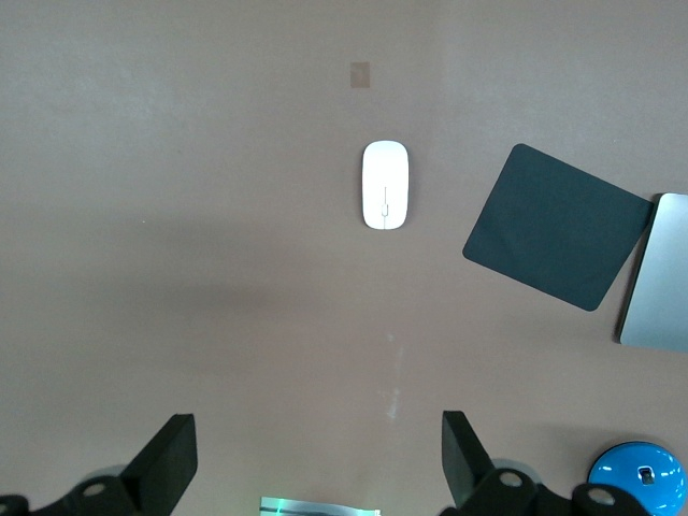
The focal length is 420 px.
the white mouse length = 11.1cm
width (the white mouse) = 5.7cm
